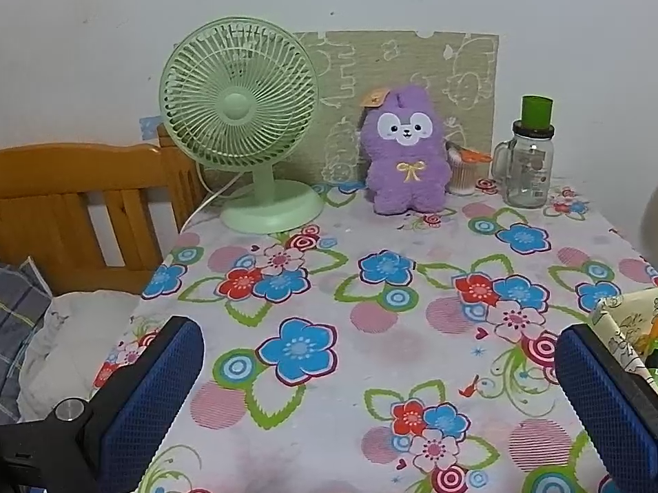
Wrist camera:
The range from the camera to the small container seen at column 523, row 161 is 68 cm.
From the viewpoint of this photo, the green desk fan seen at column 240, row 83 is 50 cm away.
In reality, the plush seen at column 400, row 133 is 13 cm wide.
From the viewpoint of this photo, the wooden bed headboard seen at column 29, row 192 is 72 cm away.
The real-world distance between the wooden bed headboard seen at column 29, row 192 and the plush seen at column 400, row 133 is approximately 83 cm.
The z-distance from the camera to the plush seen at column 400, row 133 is 68 cm.
